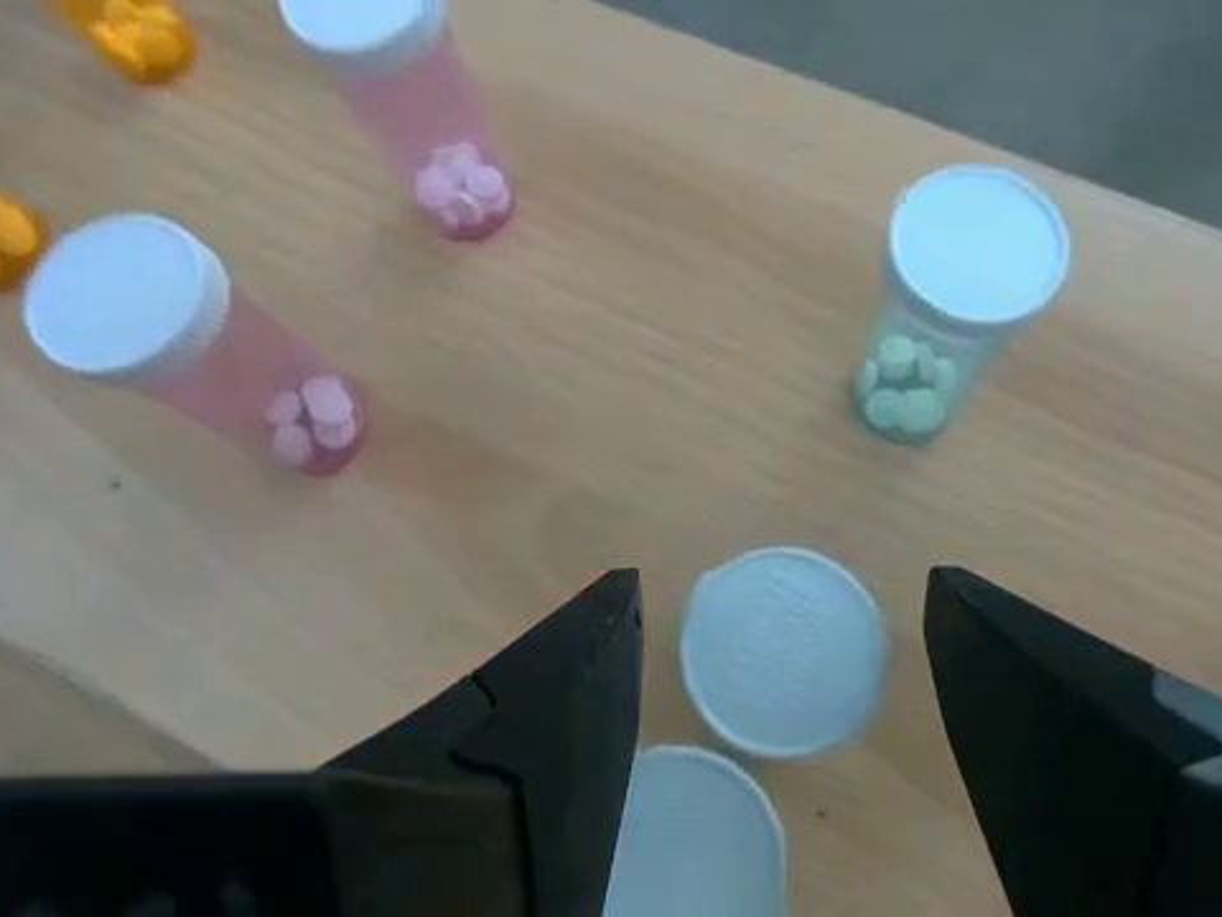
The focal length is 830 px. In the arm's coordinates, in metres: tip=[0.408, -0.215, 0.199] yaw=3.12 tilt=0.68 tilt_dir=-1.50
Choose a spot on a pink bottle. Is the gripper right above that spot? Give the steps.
Pink bottle: pixel (138, 319)
Where the gripper would land: (800, 599)
Error right in the picture: about -0.095 m
Error up in the picture: about 0.040 m
Picture right, in the arm's axes = (cos(yaw), sin(yaw)) = (cos(3.12), sin(3.12)) = (-1.000, 0.022)
Picture up, in the arm's axes = (-sin(yaw), cos(yaw)) = (-0.022, -1.000)
Move = error right * picture right + error up * picture up = -0.095 * (-1.000, 0.022) + 0.040 * (-0.022, -1.000) = (0.094, -0.042) m
New position = tip + move = (0.408, -0.215) + (0.094, -0.042) = (0.502, -0.257) m
Length of the move = sqrt(0.094^2 + (-0.042)^2) = 0.103 m
Lined up (within 0.02 m)? 0.103 >= 0.02, so no
